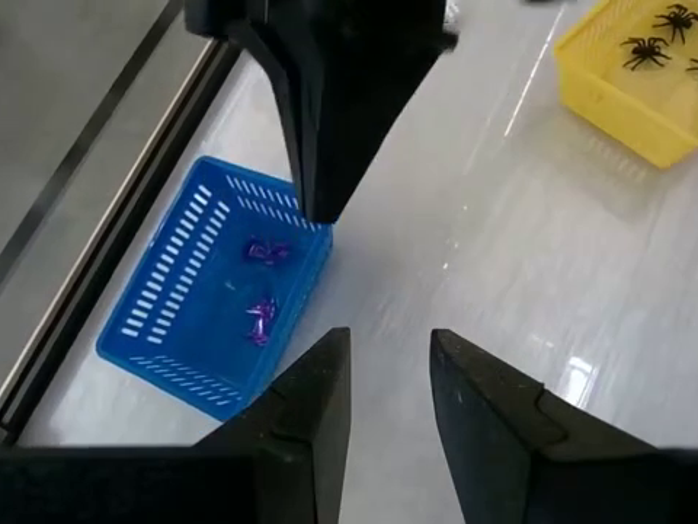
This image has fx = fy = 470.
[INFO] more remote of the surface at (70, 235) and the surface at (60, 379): The surface at (70, 235).
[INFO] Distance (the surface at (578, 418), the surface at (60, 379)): 0.403 m.
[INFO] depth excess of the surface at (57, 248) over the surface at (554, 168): 1.127 m.
